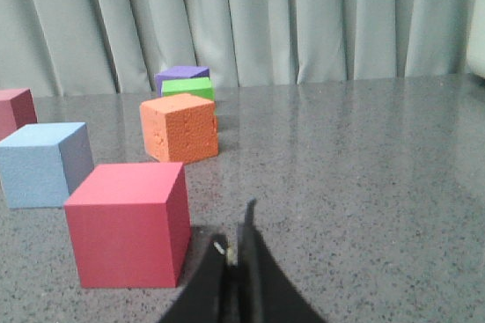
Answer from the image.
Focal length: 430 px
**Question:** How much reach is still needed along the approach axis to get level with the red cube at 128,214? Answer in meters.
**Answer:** Roughly 0.128 m.

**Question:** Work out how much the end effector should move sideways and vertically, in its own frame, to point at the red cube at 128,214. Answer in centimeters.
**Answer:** 6.3 cm to the left; 5.6 cm down.

